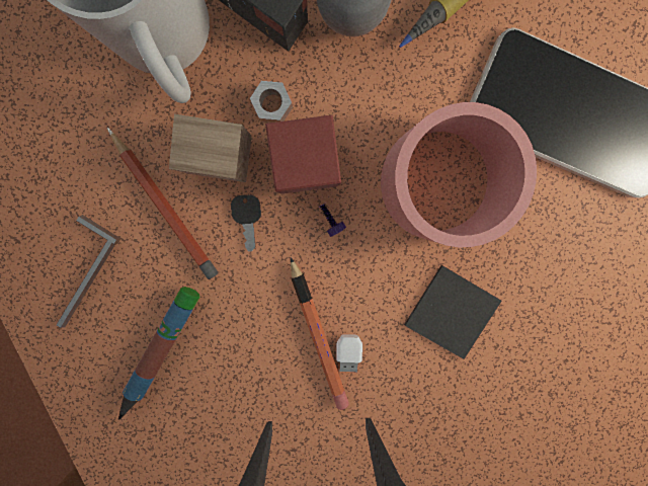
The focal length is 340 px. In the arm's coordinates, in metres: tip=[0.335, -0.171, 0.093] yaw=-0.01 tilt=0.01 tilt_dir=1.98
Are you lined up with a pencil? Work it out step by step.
Pencil: pixel (318, 336)
Going straight down, the gripper lands at: (317, 343)
Offset right in the picture ~ 0.001 m
Offset up in the picture ~ 0.005 m
Picture right, in the arm's axes = (cos(yaw), sin(yaw)) = (cos(-0.01), sin(-0.01)) = (1.000, -0.010)
Picture up, in the arm's axes = (-sin(yaw), cos(yaw)) = (0.010, 1.000)
Move = offset right * picture right + offset up * picture up = 0.001 * (1.000, -0.010) + 0.005 * (0.010, 1.000) = (0.001, 0.005) m
Goal = tip + move = (0.335, -0.171) + (0.001, 0.005) = (0.336, -0.166) m
Distance to move = sqrt(0.001**2 + 0.005**2) = 0.005 m
Lined up (within 0.02 m)? 0.005 < 0.02, so yes
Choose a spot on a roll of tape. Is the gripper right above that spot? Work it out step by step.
Roll of tape: pixel (500, 164)
Going straight down, the gripper lands at: (317, 343)
Offset right in the picture ~ 0.135 m
Offset up in the picture ~ 0.133 m
Picture right, in the arm's axes = (cos(yaw), sin(yaw)) = (cos(-0.01), sin(-0.01)) = (1.000, -0.010)
Picture up, in the arm's axes = (-sin(yaw), cos(yaw)) = (0.010, 1.000)
Move = offset right * picture right + offset up * picture up = 0.135 * (1.000, -0.010) + 0.133 * (0.010, 1.000) = (0.136, 0.132) m
Goal = tip + move = (0.335, -0.171) + (0.136, 0.132) = (0.471, -0.039) m
Distance to move = sqrt(0.136**2 + 0.132**2) = 0.190 m
Lined up (within 0.02 m)? 0.190 >= 0.02, so no
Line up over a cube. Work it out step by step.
Cube: pixel (304, 154)
Going straight down, the gripper lands at: (317, 343)
Offset right in the picture ~ -0.005 m
Offset up in the picture ~ 0.140 m
Picture right, in the arm's axes = (cos(yaw), sin(yaw)) = (cos(-0.01), sin(-0.01)) = (1.000, -0.010)
Picture up, in the arm's axes = (-sin(yaw), cos(yaw)) = (0.010, 1.000)
Move = offset right * picture right + offset up * picture up = -0.005 * (1.000, -0.010) + 0.140 * (0.010, 1.000) = (-0.004, 0.140) m
Goal = tip + move = (0.335, -0.171) + (-0.004, 0.140) = (0.331, -0.031) m
Distance to move = sqrt((-0.004)**2 + 0.140**2) = 0.140 m
Lined up to begin with (within 0.02 m)? 0.140 >= 0.02, so no
